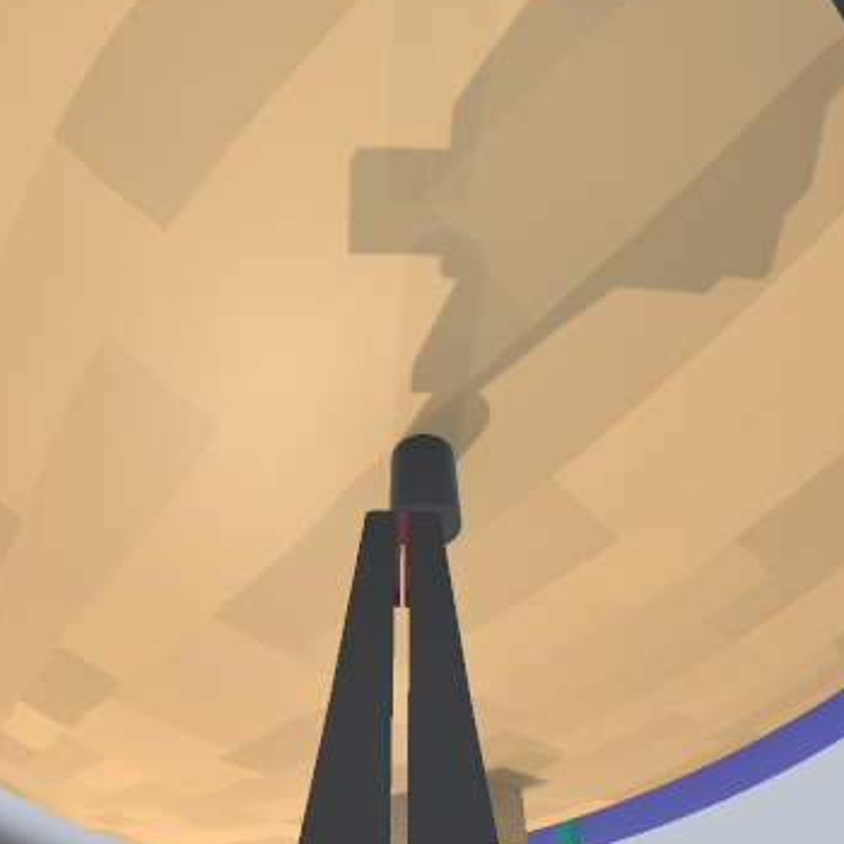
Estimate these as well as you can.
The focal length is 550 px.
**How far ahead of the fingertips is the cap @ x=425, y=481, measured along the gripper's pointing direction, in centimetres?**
Roughly 1.2 cm.

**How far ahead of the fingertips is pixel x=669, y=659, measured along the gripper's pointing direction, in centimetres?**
Roughly 1.4 cm.

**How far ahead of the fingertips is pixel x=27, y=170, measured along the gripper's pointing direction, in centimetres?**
Roughly 4.3 cm.

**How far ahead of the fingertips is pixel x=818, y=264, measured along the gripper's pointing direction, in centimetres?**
Roughly 4.1 cm.

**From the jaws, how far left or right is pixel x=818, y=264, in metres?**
Right by 0.120 m.

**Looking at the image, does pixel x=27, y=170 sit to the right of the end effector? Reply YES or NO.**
NO.

